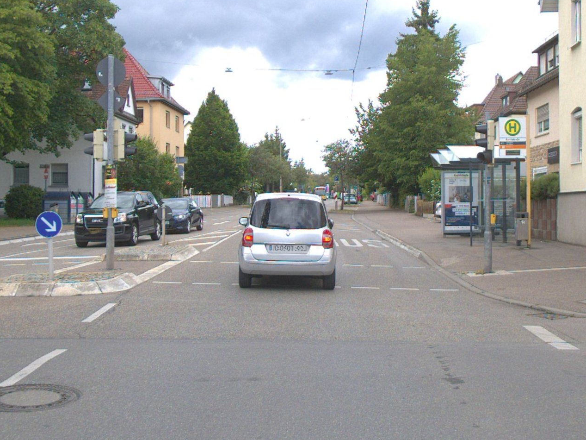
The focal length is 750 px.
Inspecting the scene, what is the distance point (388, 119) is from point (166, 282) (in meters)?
48.2

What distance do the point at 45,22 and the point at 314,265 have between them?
2922 centimetres

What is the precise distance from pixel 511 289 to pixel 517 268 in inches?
121

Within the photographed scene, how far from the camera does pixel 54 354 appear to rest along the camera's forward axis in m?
7.35

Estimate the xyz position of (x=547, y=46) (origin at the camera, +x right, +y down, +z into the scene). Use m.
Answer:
(13.12, -8.53, 37.98)

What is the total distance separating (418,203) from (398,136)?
29.0ft

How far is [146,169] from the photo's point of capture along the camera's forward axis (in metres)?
50.4

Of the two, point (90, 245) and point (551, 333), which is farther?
point (90, 245)

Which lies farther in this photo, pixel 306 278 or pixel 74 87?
pixel 74 87

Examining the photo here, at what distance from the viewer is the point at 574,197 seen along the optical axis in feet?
67.6

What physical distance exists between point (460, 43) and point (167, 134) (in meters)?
27.4

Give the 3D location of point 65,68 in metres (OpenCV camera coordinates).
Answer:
(-11.78, -7.48, 38.80)

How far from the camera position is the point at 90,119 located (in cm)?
4574

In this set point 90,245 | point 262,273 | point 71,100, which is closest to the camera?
point 262,273

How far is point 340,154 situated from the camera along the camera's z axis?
6062 cm

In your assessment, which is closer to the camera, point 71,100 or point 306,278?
point 306,278

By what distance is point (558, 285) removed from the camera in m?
12.9

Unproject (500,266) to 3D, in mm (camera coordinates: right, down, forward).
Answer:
(4543, 974, 16332)

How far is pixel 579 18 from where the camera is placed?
2059 cm

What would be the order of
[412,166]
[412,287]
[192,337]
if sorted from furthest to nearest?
[412,166], [412,287], [192,337]

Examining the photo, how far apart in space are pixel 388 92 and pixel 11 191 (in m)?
29.2

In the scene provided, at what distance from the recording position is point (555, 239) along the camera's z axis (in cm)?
2267

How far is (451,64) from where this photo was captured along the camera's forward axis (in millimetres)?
55612
